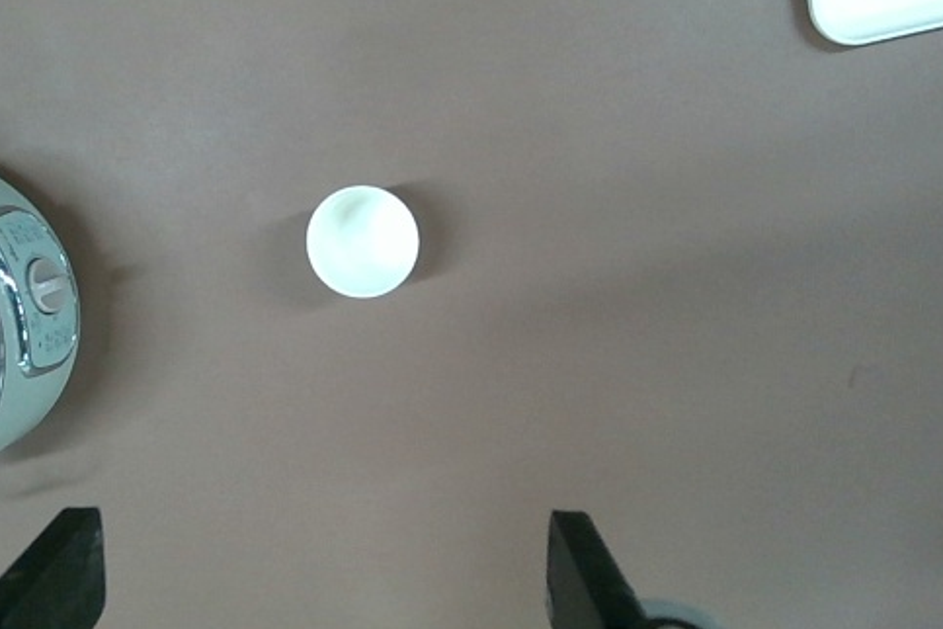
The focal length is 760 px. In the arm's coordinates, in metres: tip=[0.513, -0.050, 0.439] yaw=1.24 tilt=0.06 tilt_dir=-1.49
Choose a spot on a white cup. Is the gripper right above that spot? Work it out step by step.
White cup: pixel (360, 233)
Where the gripper would land: (388, 293)
Gap right in the picture ~ -0.021 m
Gap up in the picture ~ 0.043 m
Picture right, in the arm's axes = (cos(yaw), sin(yaw)) = (cos(1.24), sin(1.24)) = (0.325, 0.946)
Picture up, in the arm's axes = (-sin(yaw), cos(yaw)) = (-0.946, 0.325)
Move = gap right * picture right + gap up * picture up = -0.021 * (0.325, 0.946) + 0.043 * (-0.946, 0.325) = (-0.048, -0.006) m
Goal = tip + move = (0.513, -0.050) + (-0.048, -0.006) = (0.465, -0.056) m
Distance to move = sqrt((-0.048)**2 + (-0.006)**2) = 0.048 m
Lined up (within 0.02 m)? 0.048 >= 0.02, so no
